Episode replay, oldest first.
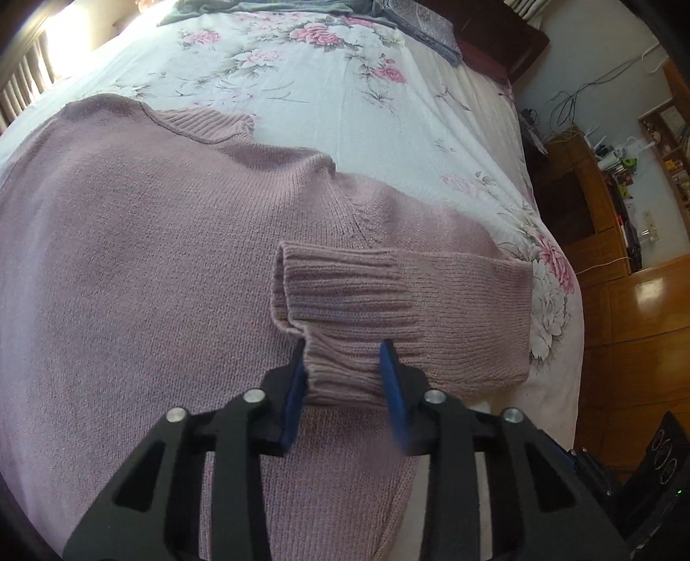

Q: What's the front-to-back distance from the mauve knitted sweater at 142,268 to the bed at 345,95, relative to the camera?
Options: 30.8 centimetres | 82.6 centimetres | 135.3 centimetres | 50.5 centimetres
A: 30.8 centimetres
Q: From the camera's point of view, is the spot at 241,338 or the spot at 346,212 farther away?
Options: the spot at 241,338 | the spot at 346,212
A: the spot at 346,212
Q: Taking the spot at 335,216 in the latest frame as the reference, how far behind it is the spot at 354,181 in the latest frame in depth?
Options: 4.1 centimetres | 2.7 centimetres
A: 4.1 centimetres
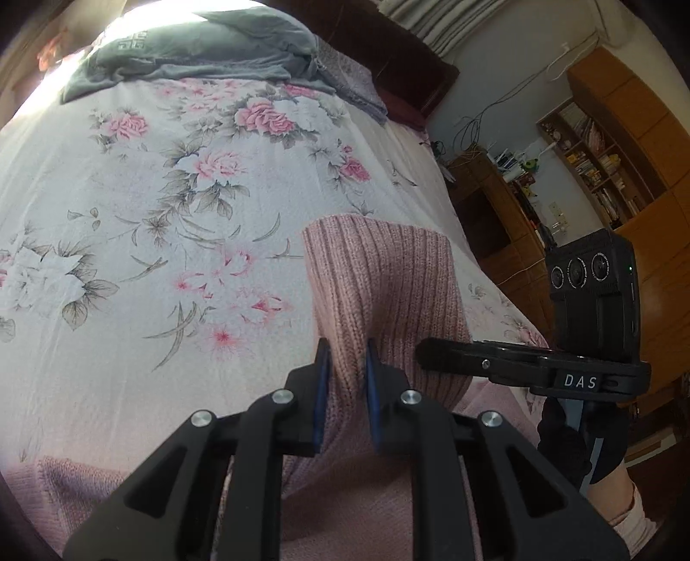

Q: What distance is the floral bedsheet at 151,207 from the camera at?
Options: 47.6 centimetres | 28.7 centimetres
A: 28.7 centimetres
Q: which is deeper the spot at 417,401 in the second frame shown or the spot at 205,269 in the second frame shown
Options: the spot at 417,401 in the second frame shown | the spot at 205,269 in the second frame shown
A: the spot at 205,269 in the second frame shown
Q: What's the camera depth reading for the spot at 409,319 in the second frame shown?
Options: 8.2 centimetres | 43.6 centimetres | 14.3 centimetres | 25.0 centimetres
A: 14.3 centimetres
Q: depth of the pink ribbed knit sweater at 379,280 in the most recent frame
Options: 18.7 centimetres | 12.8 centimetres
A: 12.8 centimetres
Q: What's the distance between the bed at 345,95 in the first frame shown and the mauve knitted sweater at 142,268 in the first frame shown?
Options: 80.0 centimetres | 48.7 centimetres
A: 48.7 centimetres
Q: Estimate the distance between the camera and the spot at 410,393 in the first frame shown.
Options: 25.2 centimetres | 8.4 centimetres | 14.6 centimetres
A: 8.4 centimetres
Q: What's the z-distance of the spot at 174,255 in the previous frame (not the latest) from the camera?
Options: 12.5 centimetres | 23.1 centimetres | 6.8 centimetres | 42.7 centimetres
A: 12.5 centimetres
